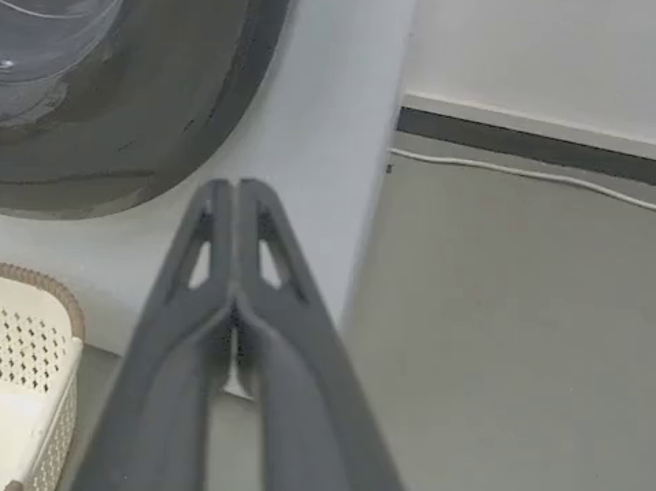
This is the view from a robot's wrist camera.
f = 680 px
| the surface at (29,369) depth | 0.62m. |
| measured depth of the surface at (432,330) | 0.79m. |
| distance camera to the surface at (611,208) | 0.98m. |
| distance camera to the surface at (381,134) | 0.42m. |
